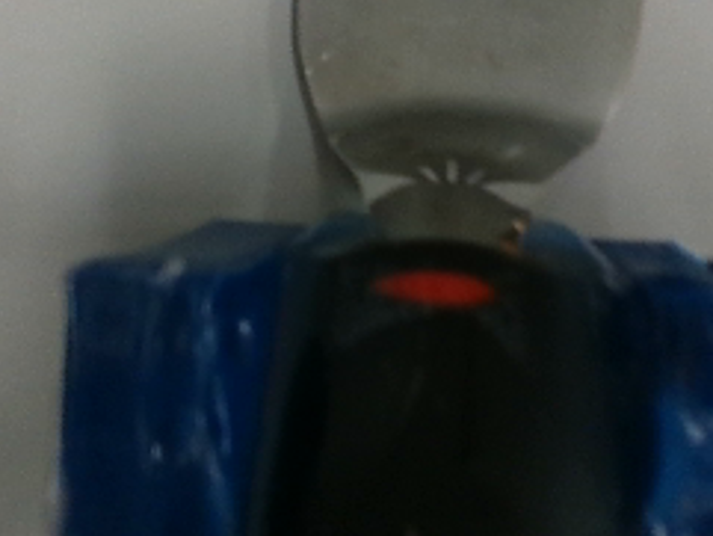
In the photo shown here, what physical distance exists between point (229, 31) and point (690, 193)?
61mm

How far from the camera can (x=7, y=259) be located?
11.3 cm

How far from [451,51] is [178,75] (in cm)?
3.5

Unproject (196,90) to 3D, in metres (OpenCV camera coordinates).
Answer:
(-0.020, -0.023, 0.115)

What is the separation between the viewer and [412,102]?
0.107 meters

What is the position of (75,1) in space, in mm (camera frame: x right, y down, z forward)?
(-37, -35, 120)

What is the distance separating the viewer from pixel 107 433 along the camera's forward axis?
6.0cm

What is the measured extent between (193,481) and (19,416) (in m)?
0.056

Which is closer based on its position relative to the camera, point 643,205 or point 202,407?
point 202,407

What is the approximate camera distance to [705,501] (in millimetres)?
57

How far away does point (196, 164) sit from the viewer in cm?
11.3

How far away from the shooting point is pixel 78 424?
0.060m

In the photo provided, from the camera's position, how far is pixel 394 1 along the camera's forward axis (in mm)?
111

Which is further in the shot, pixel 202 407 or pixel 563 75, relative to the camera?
pixel 563 75

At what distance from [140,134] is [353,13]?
0.031 metres

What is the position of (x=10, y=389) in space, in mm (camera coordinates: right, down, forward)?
(-41, 14, 110)

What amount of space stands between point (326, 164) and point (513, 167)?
23 millimetres

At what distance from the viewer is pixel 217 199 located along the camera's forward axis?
0.369ft

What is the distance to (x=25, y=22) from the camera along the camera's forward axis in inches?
4.71

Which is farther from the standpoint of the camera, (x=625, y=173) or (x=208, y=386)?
(x=625, y=173)

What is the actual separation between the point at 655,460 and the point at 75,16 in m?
0.094
